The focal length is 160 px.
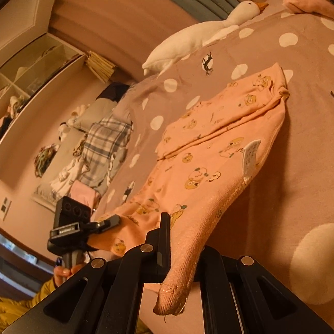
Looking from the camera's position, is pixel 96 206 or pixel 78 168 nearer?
pixel 96 206

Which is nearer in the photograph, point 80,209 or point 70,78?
point 80,209

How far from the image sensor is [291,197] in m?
0.117

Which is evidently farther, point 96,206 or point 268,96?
point 96,206

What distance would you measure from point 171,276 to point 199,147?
0.273m

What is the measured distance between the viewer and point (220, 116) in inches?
12.13

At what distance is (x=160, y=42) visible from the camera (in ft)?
3.635

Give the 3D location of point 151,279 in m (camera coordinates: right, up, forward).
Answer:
(-0.008, -0.058, 0.066)

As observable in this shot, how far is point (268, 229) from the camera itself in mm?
120

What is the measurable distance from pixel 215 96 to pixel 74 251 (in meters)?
0.503

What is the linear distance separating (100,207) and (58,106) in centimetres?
134.9

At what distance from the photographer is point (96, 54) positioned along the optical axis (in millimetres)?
1215

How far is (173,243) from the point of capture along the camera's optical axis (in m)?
0.086

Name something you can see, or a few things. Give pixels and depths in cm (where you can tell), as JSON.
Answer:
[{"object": "peach garment", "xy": [207, 164], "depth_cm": 25.8}, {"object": "plush goose", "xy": [195, 39]}]

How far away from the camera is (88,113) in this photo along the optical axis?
1.294 metres

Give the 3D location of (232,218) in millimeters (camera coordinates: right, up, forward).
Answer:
(74, -57, 161)

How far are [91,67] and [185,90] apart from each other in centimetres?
149.9

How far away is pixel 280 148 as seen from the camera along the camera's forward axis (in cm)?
15.7
